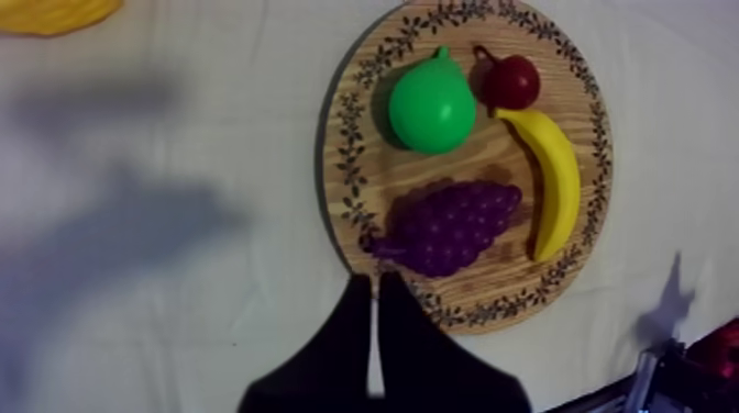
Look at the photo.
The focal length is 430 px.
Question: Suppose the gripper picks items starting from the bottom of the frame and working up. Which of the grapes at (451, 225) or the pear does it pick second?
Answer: the pear

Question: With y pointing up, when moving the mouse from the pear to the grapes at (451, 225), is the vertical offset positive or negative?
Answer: negative

